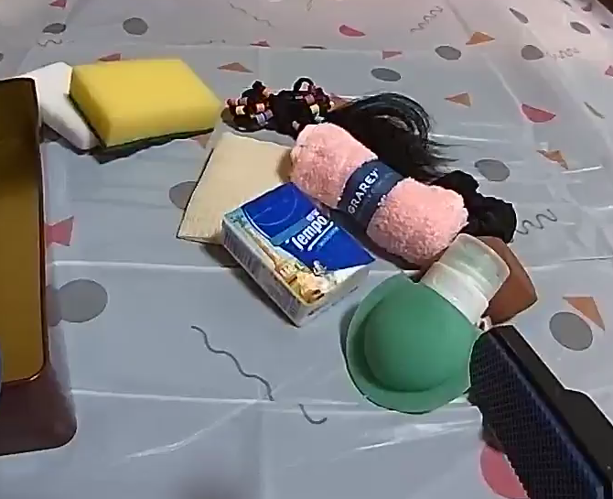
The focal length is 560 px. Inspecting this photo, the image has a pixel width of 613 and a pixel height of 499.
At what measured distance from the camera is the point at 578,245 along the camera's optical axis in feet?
1.25

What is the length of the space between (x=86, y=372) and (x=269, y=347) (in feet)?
0.31

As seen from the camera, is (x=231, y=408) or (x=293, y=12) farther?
(x=293, y=12)

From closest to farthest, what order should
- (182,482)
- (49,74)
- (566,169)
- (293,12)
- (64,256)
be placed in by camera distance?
(182,482), (64,256), (49,74), (566,169), (293,12)

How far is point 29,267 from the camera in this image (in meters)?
0.30

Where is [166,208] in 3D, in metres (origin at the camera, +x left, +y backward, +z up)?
(0.091, -0.358, 0.026)

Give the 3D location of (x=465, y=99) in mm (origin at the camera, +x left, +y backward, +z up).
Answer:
(-158, -524, 142)

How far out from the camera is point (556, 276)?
0.35 m

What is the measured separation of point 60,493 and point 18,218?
0.20 m

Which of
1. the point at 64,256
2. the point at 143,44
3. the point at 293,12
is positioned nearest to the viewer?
the point at 64,256

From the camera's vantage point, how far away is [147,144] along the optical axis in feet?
1.34

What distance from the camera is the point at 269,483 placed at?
0.23m

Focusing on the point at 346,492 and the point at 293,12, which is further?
the point at 293,12

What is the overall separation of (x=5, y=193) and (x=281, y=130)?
0.22 metres

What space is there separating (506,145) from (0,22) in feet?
1.96

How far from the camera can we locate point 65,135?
38.4 cm

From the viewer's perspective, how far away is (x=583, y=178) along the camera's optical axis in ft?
1.45

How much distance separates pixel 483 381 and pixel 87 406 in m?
0.20

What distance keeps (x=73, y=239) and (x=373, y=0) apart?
21.23 inches

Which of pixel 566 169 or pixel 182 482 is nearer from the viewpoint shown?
pixel 182 482

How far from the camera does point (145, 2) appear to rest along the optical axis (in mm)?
636

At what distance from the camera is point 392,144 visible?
41.1 cm

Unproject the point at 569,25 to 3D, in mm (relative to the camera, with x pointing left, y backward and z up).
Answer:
(-362, -652, 282)
